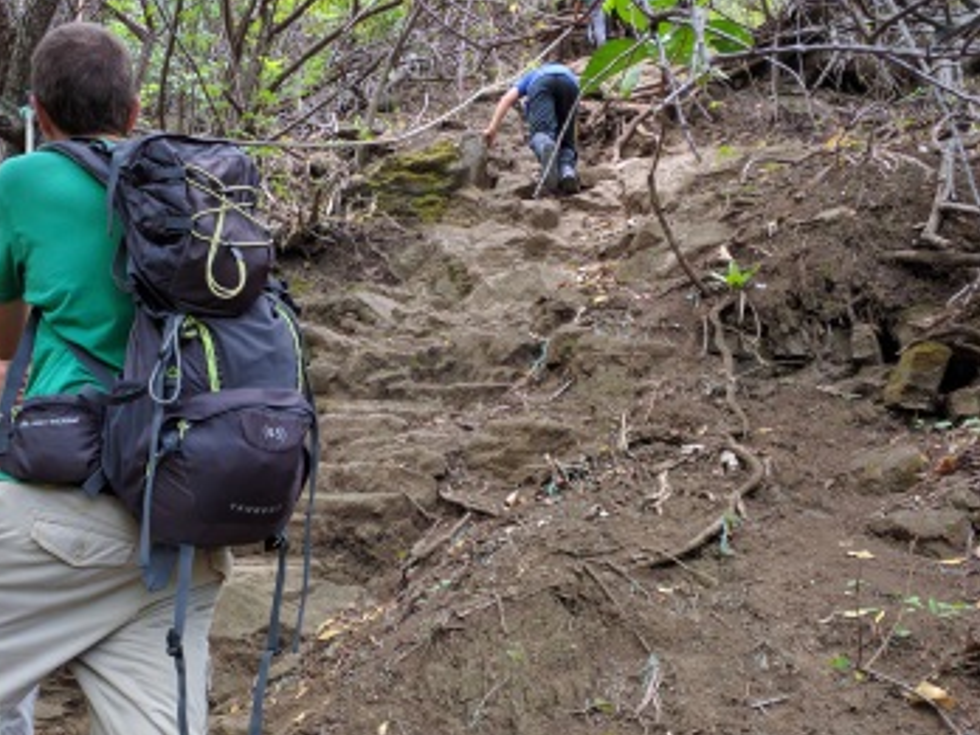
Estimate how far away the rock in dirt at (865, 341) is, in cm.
482.0
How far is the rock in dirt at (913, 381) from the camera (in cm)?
445.3
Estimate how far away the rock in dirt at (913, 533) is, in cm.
360.9
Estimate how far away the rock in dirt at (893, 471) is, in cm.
403.5
